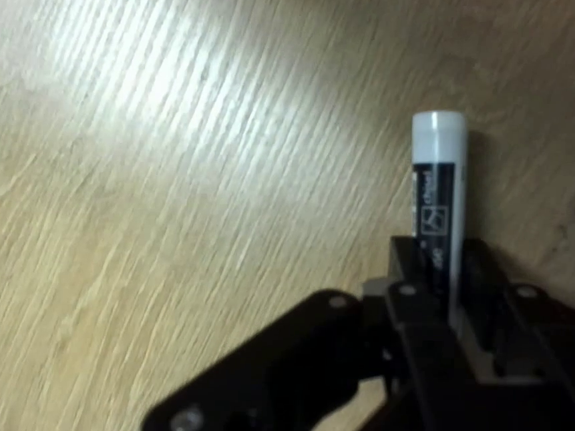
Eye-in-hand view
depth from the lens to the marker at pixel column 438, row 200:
15.5 centimeters
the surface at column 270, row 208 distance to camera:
20.2 centimeters
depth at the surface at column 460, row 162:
15.6 centimeters
